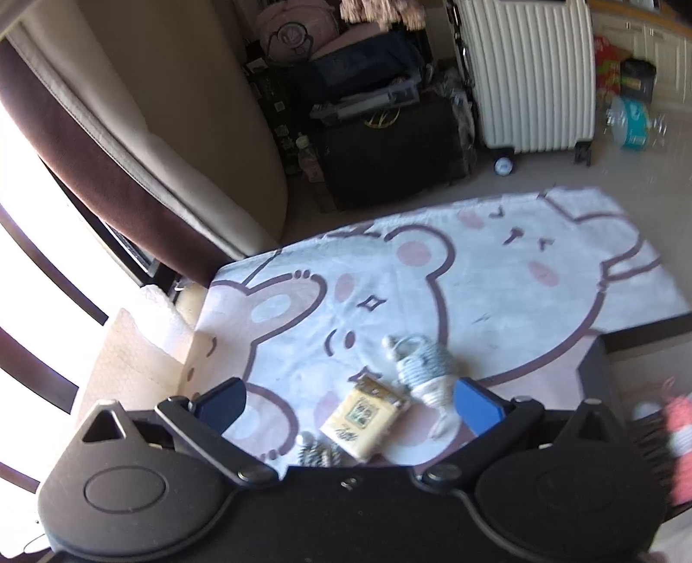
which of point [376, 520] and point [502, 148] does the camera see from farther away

point [502, 148]

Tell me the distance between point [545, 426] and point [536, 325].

28.2 cm

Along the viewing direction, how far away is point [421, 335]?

34.9 cm

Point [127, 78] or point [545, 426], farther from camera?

point [127, 78]

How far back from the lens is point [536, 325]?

31.3 cm

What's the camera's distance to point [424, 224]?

45.5 cm

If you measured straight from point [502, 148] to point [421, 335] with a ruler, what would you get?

65.2 cm

